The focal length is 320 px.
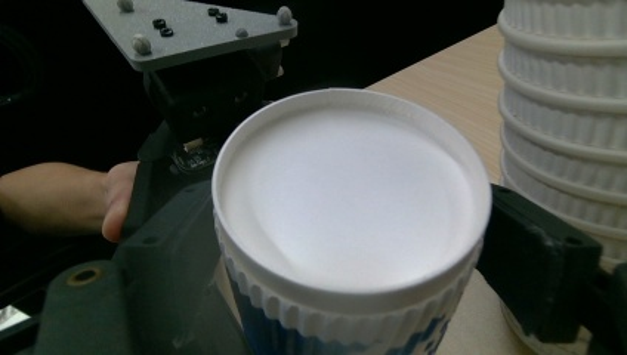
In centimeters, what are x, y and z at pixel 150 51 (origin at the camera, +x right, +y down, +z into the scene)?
(-6.4, -5.0, 12.5)

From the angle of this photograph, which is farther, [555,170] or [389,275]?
[555,170]

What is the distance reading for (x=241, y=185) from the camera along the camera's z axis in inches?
2.88

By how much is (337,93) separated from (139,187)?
10.5cm

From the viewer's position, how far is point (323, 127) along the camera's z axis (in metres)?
0.083

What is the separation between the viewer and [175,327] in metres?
0.064

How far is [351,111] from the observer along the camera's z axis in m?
0.086

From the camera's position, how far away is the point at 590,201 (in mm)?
100

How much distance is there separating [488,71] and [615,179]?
377mm

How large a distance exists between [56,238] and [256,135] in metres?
0.374

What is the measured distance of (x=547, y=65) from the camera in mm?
91

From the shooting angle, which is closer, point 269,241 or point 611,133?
point 269,241

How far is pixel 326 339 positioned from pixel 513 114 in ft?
0.334

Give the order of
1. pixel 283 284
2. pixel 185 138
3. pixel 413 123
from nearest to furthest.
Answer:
pixel 283 284
pixel 413 123
pixel 185 138

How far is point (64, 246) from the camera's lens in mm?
338

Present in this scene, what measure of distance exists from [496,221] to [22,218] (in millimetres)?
422

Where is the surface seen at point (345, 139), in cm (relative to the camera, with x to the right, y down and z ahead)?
(0.8, -1.0, 8.1)

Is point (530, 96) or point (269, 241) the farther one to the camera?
point (530, 96)

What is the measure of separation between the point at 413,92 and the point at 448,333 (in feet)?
1.090

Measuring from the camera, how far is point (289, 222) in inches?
2.69

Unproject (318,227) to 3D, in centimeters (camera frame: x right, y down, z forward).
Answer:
(0.1, 1.0, 6.8)

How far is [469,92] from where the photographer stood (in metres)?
0.391

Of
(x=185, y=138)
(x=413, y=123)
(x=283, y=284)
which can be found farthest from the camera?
(x=185, y=138)
